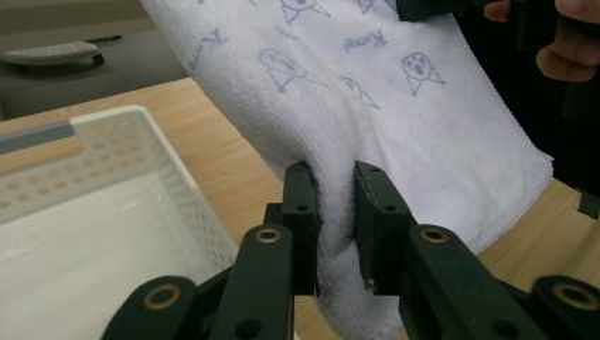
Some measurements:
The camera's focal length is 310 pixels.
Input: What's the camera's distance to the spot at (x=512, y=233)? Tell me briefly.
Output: Close to 34.0 cm.
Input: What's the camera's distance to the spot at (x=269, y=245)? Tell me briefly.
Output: Close to 6.6 cm.
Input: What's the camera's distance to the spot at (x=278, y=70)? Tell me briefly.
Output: Close to 10.5 cm.
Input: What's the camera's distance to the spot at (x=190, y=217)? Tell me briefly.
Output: Close to 28.4 cm.
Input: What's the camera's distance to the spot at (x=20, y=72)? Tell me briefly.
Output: Close to 151.1 cm.
